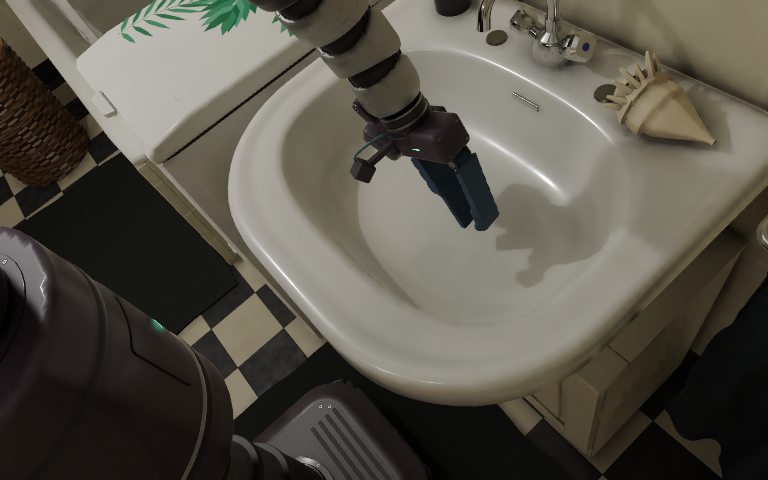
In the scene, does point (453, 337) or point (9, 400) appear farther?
point (453, 337)

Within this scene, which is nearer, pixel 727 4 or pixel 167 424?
pixel 167 424

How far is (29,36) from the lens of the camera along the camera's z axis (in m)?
2.648

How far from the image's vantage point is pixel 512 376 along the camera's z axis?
2.030ft

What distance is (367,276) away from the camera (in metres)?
0.804

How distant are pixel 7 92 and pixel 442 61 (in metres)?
1.870

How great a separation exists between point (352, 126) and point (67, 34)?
1.874 meters

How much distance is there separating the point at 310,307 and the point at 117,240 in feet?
5.399

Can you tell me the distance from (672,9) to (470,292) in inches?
18.24

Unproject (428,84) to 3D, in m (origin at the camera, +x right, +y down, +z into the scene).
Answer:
(0.080, -0.278, 1.005)

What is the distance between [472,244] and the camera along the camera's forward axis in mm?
884

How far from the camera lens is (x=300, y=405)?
1.398m

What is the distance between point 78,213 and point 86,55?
1.267m

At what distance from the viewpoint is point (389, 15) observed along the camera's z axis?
39.78 inches

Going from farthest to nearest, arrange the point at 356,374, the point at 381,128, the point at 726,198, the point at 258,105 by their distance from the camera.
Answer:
1. the point at 356,374
2. the point at 258,105
3. the point at 381,128
4. the point at 726,198

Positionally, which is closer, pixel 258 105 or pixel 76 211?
pixel 258 105

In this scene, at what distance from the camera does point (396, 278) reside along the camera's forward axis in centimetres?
87.1

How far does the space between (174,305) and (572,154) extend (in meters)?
1.459

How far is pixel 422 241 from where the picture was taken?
0.910 metres

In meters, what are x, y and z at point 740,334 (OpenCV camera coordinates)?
(0.490, 0.130, 0.772)

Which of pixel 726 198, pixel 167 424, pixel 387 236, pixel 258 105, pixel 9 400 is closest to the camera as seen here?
pixel 9 400

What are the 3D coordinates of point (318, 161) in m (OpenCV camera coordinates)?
(-0.116, -0.138, 0.991)

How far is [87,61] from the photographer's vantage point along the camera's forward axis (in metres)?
1.144
